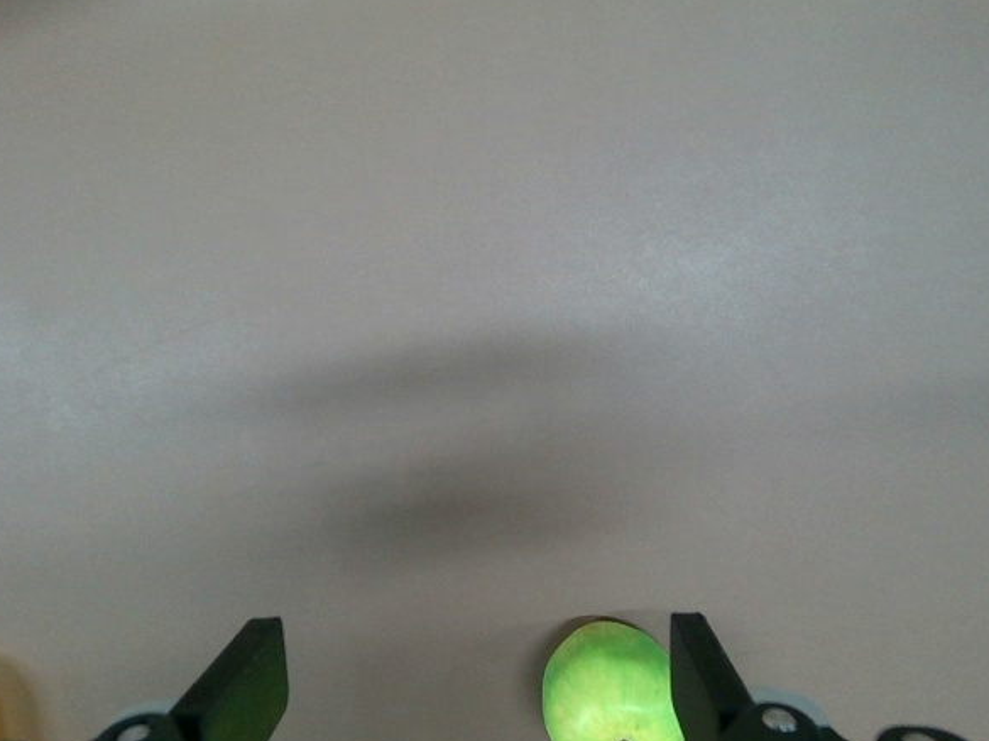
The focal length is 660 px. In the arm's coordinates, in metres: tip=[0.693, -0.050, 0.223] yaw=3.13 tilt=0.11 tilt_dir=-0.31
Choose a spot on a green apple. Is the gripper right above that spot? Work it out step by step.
Green apple: at (609, 716)
Going straight down, the gripper lands at: (539, 456)
Gap right in the picture ≈ 0.038 m
Gap up in the picture ≈ -0.124 m
Picture right, in the arm's axes = (cos(yaw), sin(yaw)) = (cos(3.13), sin(3.13)) = (-1.000, 0.012)
Picture up, in the arm's axes = (-sin(yaw), cos(yaw)) = (-0.012, -1.000)
Move = gap right × picture right + gap up × picture up = 0.038 × (-1.000, 0.012) + (-0.124) × (-0.012, -1.000) = (-0.037, 0.124) m
Target = tip + move = (0.693, -0.050) + (-0.037, 0.124) = (0.656, 0.074) m
Length of the move = √((-0.037)² + 0.124²) = 0.129 m
Lined up (within 0.02 m)? 0.129 ≥ 0.02, so no
